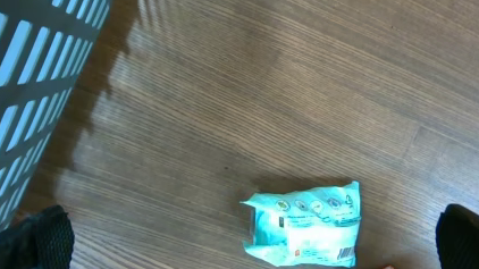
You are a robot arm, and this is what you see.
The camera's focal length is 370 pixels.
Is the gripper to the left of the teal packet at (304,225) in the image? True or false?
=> True
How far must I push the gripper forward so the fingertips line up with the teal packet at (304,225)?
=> Around 16.4 centimeters forward.
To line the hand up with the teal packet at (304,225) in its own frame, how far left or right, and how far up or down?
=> The gripper should go 4.2 centimeters right and 16.7 centimeters down.
